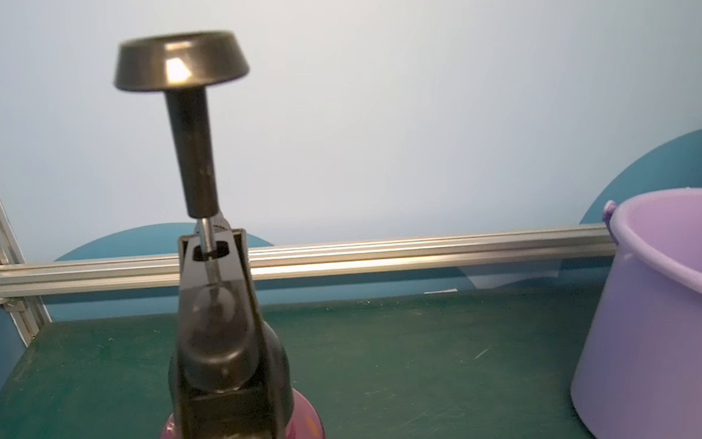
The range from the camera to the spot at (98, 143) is 41 centimetres.
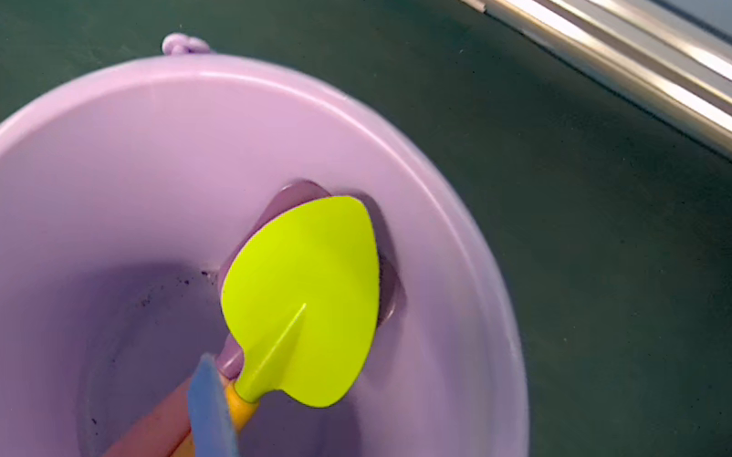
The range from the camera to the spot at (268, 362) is 28 centimetres.
